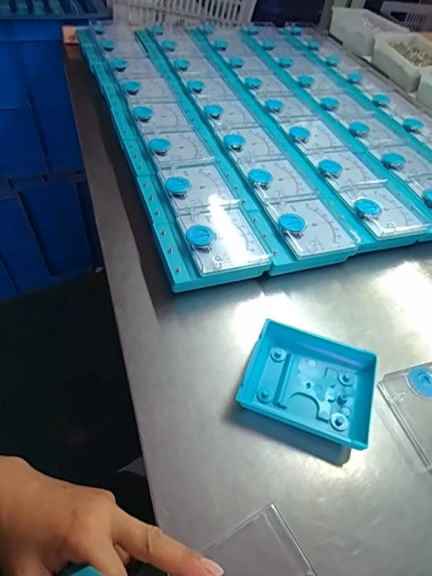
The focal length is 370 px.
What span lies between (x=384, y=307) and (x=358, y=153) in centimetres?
28.7

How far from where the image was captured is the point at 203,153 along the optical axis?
1.754ft

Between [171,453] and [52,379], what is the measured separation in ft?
4.819

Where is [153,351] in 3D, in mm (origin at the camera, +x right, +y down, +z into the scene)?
(-63, 64, 367)

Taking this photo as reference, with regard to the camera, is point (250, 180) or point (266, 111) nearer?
point (250, 180)

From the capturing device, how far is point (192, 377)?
351 mm

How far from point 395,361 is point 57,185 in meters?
1.091

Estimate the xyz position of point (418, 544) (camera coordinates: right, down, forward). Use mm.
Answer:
(156, 198, 283)

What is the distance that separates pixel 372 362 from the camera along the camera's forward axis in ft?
1.163

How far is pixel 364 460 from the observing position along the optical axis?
1.038 feet

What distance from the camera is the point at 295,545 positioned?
27.1 centimetres

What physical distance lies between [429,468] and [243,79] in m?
0.703

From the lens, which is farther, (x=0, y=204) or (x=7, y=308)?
(x=7, y=308)

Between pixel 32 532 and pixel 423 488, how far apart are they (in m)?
0.302

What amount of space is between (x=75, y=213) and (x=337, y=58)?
893 millimetres

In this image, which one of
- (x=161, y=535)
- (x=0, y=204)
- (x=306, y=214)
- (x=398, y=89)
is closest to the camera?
(x=161, y=535)

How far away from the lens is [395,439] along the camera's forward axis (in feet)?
1.086

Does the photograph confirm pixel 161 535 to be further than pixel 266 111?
No

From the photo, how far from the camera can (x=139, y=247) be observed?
44.8cm

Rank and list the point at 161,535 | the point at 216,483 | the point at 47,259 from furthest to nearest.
the point at 47,259
the point at 216,483
the point at 161,535

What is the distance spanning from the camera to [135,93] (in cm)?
63.0

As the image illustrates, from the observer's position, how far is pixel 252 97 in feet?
2.236

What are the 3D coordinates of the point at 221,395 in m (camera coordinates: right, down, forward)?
(0.005, 0.099, 0.341)
